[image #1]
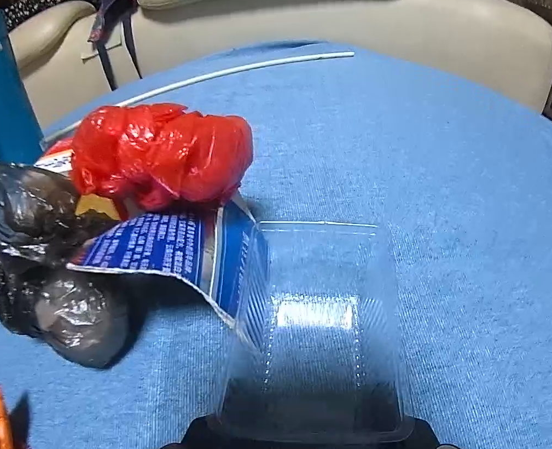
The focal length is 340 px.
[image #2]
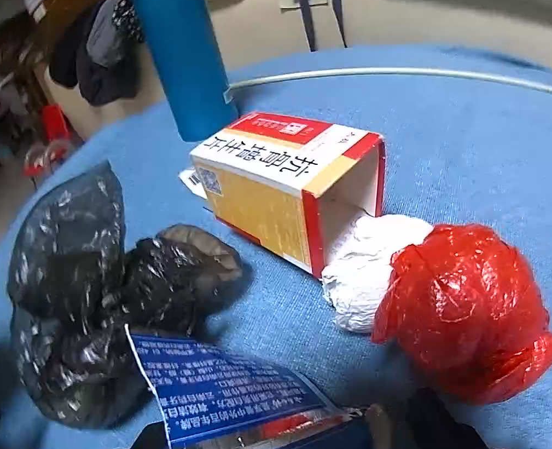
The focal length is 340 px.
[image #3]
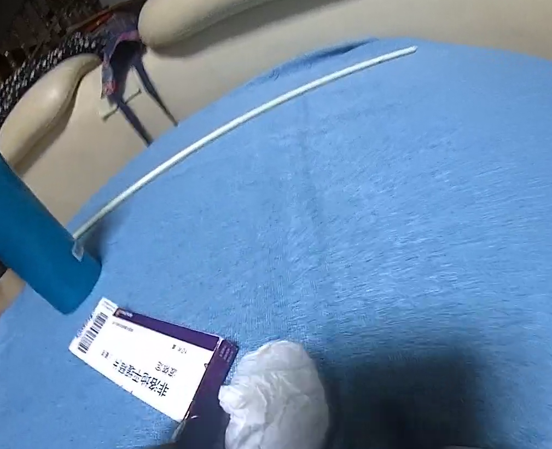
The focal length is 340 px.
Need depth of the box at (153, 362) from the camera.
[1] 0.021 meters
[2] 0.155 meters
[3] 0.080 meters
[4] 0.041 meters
[2] 0.155 meters
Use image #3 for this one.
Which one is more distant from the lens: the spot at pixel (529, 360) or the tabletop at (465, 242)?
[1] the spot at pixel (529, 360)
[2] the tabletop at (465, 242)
[2] the tabletop at (465, 242)
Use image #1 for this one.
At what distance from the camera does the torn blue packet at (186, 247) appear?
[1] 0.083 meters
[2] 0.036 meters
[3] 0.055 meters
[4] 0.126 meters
[4] 0.126 meters
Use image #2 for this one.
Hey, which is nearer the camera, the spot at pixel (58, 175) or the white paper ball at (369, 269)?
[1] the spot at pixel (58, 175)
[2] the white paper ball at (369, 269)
[2] the white paper ball at (369, 269)
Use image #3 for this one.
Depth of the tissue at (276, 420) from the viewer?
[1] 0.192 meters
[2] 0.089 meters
[2] 0.089 meters
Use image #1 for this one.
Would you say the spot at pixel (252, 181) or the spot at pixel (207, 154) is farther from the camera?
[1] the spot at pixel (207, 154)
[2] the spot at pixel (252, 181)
[2] the spot at pixel (252, 181)
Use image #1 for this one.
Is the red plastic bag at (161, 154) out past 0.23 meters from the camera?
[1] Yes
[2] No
[2] No
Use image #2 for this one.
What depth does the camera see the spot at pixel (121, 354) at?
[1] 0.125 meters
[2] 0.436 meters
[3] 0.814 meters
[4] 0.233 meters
[1] 0.125 meters
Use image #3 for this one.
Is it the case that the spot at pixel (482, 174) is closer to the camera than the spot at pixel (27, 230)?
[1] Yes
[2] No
[1] Yes
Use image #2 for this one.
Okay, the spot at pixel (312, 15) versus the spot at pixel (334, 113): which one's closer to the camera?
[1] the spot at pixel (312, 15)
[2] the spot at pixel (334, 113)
[2] the spot at pixel (334, 113)
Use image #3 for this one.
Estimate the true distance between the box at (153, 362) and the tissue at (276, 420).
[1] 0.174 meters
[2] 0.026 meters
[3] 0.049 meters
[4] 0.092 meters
[4] 0.092 meters
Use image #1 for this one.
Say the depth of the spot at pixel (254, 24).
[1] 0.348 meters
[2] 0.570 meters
[2] 0.570 meters
